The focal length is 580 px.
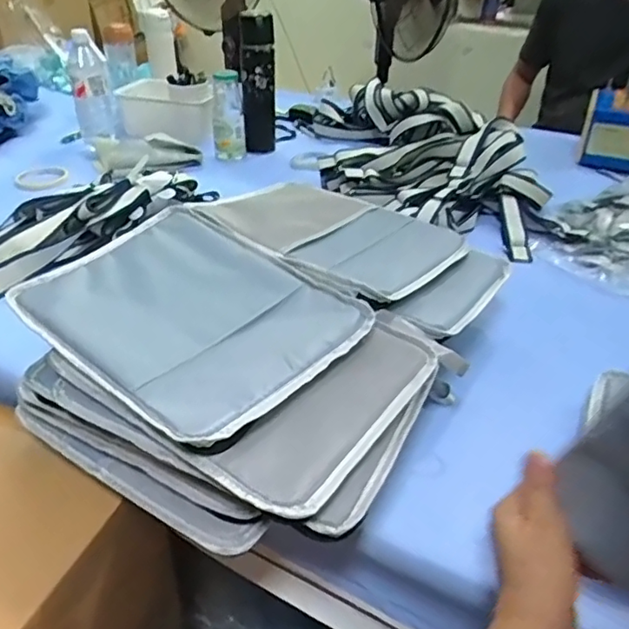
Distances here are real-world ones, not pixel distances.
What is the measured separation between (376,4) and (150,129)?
3.042ft

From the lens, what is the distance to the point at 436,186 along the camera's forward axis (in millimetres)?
988

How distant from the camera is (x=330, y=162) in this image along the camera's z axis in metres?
1.076

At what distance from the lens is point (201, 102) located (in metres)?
1.230

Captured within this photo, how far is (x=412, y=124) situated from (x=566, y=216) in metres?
0.344

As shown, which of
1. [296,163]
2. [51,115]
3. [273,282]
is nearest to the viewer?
[273,282]

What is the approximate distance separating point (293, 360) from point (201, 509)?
5.57 inches

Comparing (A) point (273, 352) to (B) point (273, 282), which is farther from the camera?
(B) point (273, 282)

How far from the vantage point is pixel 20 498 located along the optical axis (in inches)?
20.29

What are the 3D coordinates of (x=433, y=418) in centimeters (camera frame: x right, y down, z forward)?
(11.8, 10.3, 57.9)

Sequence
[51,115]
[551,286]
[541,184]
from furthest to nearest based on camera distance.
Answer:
[51,115], [541,184], [551,286]

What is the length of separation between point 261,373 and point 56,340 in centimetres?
18.5

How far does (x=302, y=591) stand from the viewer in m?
0.571

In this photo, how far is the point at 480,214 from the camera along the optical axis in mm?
976

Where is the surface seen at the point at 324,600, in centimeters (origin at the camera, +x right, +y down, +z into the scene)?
(1.0, 27.7, 56.4)

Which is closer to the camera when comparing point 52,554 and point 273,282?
point 52,554

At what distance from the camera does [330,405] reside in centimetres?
47.5

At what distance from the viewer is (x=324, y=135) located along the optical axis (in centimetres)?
133.7

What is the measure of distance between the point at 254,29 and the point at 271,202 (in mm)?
604

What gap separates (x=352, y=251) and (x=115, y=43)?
0.992 metres

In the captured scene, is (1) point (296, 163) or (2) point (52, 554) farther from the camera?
(1) point (296, 163)

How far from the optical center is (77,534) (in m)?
0.490

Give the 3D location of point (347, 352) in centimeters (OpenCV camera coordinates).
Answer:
(2.9, 3.3, 50.7)
